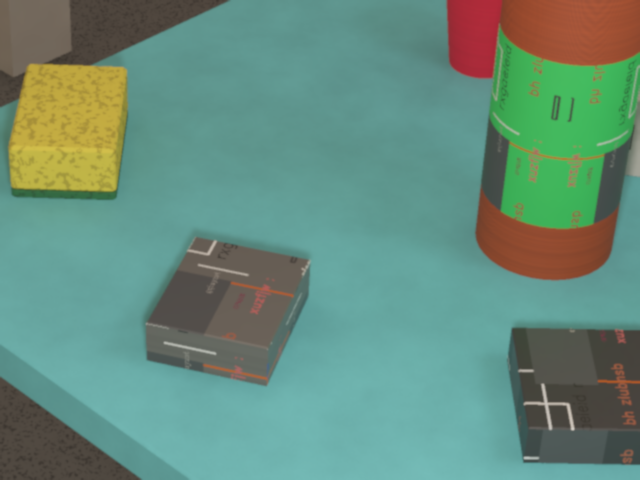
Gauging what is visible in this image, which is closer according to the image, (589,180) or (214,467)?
(214,467)

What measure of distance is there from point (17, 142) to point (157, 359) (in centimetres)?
19.8

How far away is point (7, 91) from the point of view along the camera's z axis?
10.092ft

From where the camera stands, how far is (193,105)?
129.6 centimetres

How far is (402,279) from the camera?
1.14 meters

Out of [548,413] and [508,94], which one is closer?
[548,413]

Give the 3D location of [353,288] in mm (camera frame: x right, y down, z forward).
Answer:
(21, 30, 1135)

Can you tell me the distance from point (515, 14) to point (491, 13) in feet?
0.79

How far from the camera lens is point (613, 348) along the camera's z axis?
1057mm

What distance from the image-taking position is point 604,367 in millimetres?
1043

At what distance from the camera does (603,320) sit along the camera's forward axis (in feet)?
3.67

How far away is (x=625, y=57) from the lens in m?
1.06

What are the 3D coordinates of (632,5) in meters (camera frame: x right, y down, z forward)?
(0.177, -0.133, 1.044)

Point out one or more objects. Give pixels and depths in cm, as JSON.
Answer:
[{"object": "box", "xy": [228, 311], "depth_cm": 106.4}]

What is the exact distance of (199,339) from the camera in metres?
1.05

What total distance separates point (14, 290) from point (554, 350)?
1.072ft

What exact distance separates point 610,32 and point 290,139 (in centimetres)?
29.0

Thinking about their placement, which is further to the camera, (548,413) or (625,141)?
(625,141)
